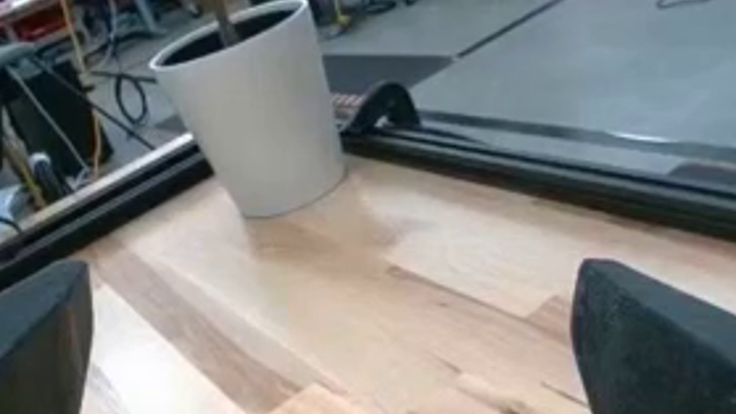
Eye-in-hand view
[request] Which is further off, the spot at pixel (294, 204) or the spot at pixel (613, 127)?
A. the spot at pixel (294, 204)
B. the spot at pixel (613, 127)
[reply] B. the spot at pixel (613, 127)
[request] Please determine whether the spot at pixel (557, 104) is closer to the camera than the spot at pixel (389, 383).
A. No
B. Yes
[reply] A. No
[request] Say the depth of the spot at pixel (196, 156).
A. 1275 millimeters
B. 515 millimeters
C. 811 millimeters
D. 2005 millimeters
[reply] C. 811 millimeters
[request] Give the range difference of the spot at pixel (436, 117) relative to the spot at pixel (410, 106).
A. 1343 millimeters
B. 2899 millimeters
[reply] B. 2899 millimeters
